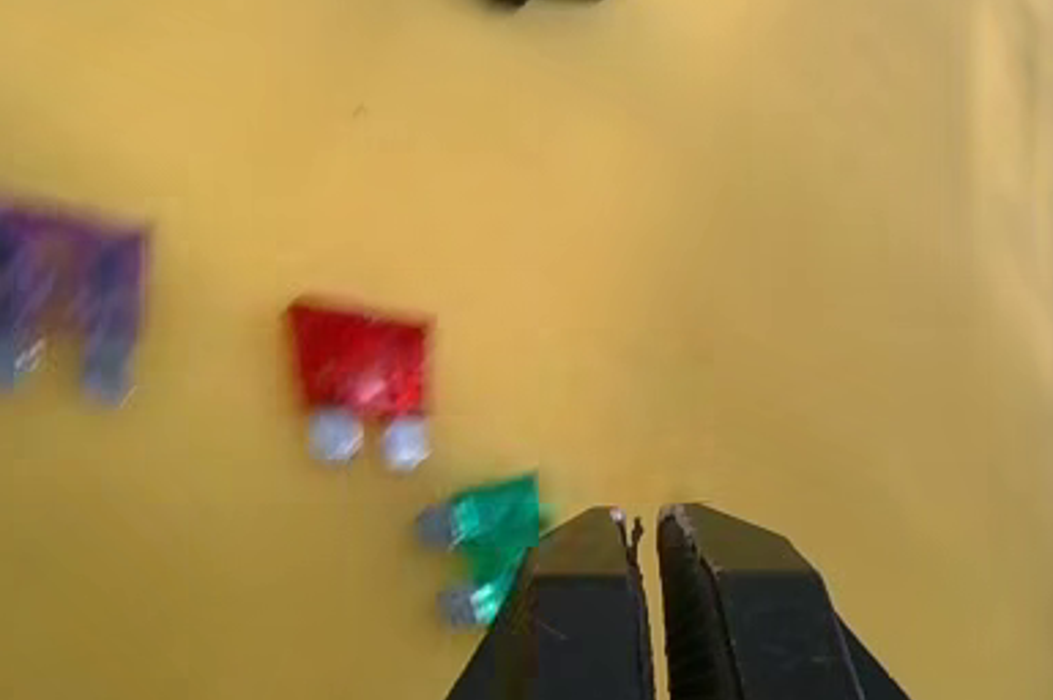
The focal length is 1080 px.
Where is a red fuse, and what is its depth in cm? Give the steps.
Position in the image: (359, 362)
Endpoints: (358, 310), (358, 449)
Size in the image = 449 - 310 = 139 px
Real size ~ 1.8 cm
Depth = focal length * real size / size in the image = 1080 * 1.8 / 139 = 14.0 cm
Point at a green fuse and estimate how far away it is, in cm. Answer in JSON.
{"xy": [493, 520], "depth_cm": 14.0}
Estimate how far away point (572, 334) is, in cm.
16.5
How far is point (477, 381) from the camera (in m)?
0.149
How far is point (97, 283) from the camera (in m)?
0.116
